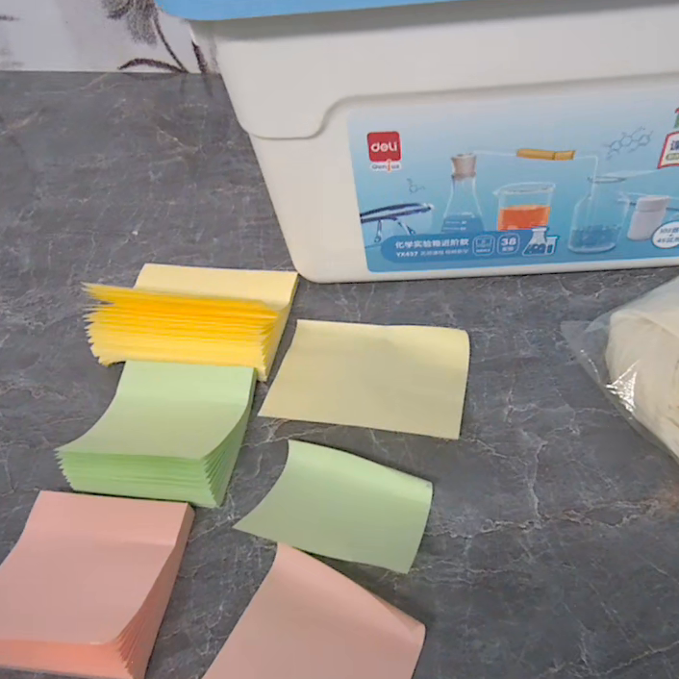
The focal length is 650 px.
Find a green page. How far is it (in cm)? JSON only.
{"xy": [344, 508], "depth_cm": 31.2}
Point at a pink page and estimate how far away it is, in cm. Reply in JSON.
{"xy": [312, 668], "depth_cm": 27.1}
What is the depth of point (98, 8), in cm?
56.0
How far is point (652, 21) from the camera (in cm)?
26.4
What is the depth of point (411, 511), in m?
0.307
